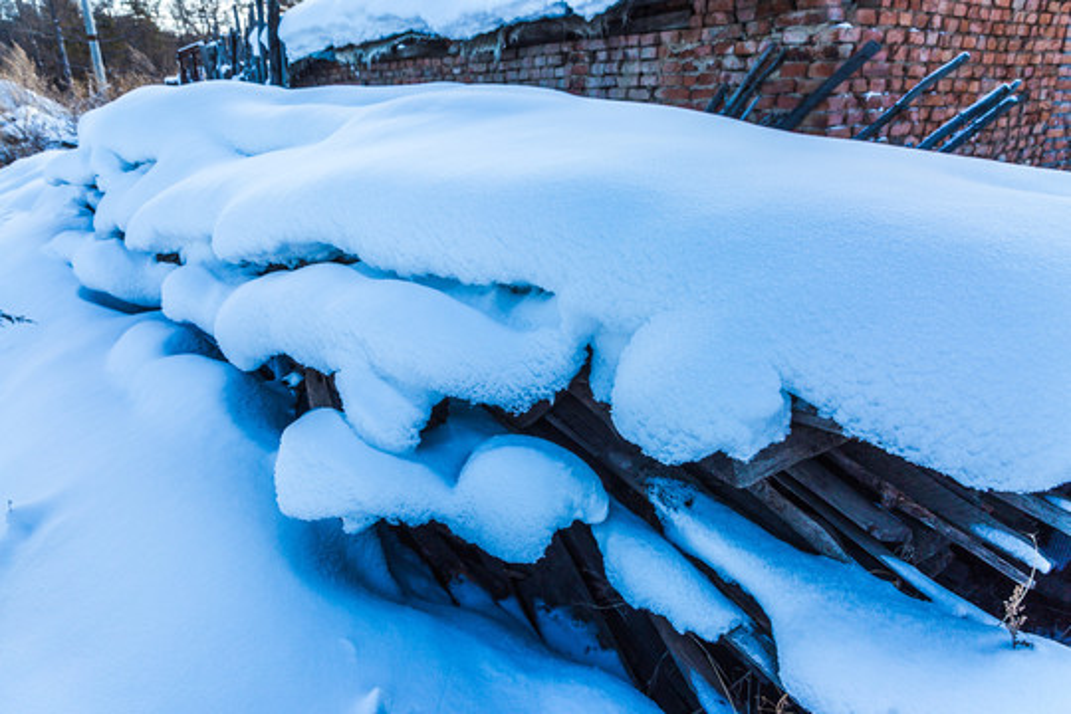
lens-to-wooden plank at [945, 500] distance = 1.57 m.
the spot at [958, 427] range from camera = 1.26 m.
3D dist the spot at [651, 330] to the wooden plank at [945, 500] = 0.78 m.
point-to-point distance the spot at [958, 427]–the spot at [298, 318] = 1.66 m.
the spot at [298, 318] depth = 2.02 m.
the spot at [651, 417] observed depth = 1.45 m.
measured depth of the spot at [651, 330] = 1.48 m.
